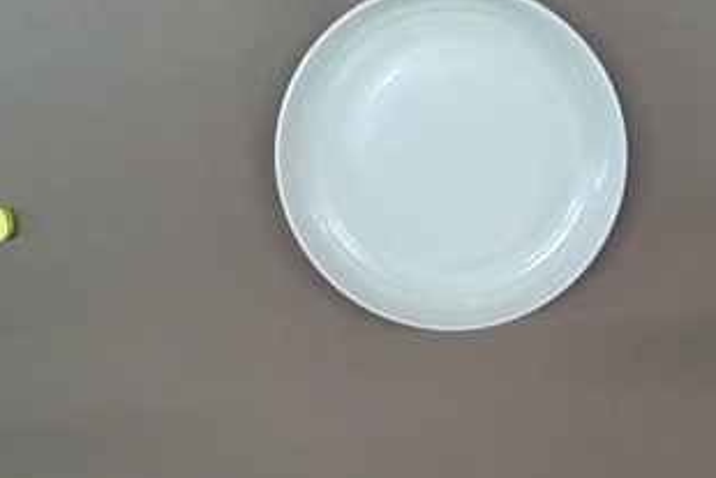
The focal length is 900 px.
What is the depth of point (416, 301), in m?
0.540
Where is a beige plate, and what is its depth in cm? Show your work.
Position in the image: (451, 155)
Edge pixels: (273, 155), (629, 155)
Apparent size = 629 − 273 = 356 px
Actual size ≈ 20.2 cm
Depth = focal length × actual size ÷ apparent size = 900 × 20.2 ÷ 356 = 51.1 cm
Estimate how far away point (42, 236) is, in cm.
54.5
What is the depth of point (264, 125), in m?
0.525
